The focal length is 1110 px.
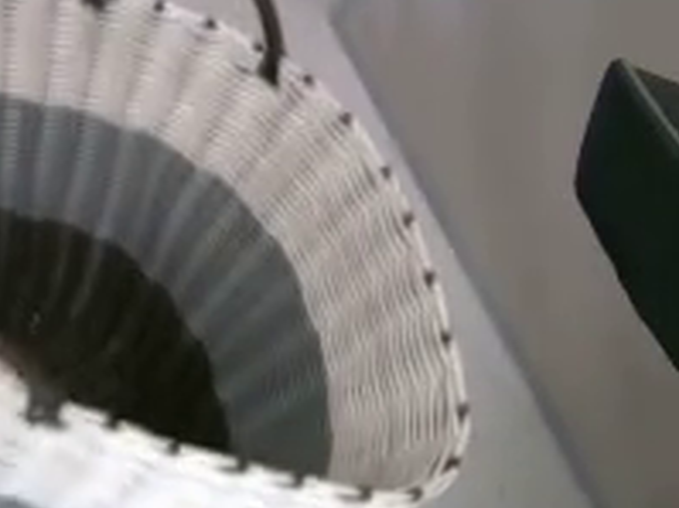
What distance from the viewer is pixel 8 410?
58.9 cm

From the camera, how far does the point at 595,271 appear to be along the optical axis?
124.5 centimetres

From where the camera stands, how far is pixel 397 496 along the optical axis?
64.8cm

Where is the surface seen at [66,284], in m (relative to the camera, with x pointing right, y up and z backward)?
(-0.246, -0.028, -0.986)

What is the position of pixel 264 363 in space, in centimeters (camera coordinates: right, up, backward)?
(-6.2, -8.5, -90.1)

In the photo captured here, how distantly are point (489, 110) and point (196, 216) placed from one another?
1.839 ft

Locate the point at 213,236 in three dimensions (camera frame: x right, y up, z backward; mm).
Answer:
(-104, 15, -911)

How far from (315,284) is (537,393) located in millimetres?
559

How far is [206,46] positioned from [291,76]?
6.6cm

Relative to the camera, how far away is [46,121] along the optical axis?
867 millimetres

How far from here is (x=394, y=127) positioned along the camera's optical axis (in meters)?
1.504

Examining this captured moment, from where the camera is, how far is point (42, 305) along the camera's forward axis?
98.1 centimetres

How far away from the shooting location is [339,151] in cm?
77.5

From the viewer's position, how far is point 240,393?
931 millimetres

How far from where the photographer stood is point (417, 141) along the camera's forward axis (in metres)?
1.471

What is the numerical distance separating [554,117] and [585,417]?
1.063ft
